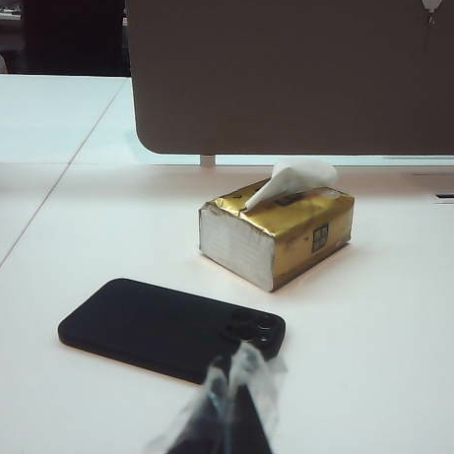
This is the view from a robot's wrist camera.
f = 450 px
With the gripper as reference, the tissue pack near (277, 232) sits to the right.
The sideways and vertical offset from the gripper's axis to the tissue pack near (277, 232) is 0.01 metres right and 0.12 metres down.
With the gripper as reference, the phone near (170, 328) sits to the left.
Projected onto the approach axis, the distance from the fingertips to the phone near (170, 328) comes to 0.19 metres.
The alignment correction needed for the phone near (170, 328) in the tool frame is 0.07 metres left and 0.16 metres down.
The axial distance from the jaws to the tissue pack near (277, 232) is 0.27 metres.
